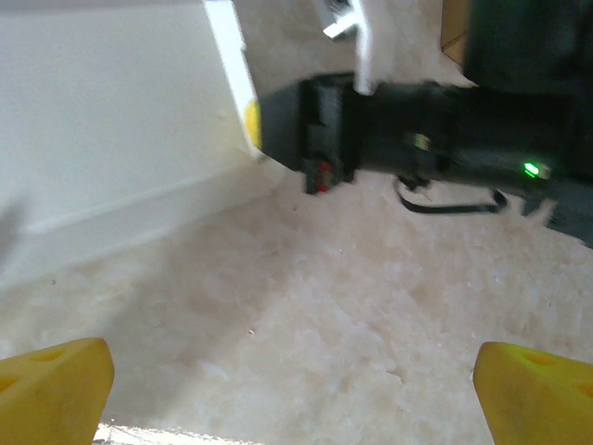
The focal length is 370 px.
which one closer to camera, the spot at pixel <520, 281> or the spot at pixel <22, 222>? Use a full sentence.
Comparing the spot at pixel <520, 281> and the spot at pixel <22, 222>, the smaller distance from the camera belongs to the spot at pixel <22, 222>.
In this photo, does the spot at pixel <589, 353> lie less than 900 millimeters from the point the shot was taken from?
yep
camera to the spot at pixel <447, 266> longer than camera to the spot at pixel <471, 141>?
yep
